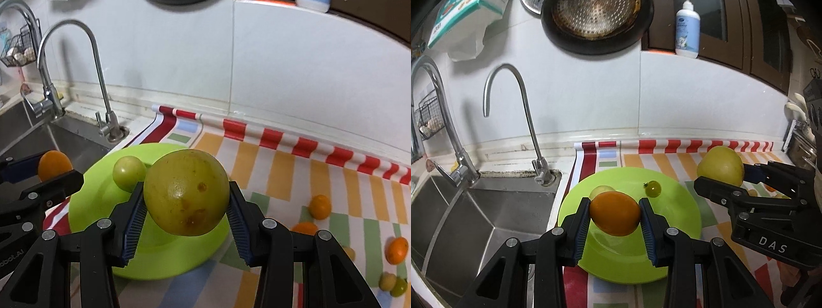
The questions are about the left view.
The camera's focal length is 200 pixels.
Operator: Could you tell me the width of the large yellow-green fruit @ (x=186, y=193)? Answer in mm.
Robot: Looks like 44 mm.
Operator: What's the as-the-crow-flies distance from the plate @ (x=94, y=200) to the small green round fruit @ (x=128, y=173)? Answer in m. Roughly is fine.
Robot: The distance is about 0.07 m.
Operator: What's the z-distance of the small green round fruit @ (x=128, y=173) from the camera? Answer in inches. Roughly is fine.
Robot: Looks like 10 in.
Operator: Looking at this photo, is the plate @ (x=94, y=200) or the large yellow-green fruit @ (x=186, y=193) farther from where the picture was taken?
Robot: The plate is deeper.
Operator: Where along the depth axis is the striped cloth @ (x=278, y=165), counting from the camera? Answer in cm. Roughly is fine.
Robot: Looks like 30 cm.
